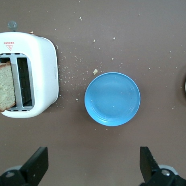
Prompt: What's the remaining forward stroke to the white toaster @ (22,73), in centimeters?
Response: Approximately 25.4 centimeters.

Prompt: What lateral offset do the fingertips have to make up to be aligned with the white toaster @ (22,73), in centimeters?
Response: 20.6 centimeters left.

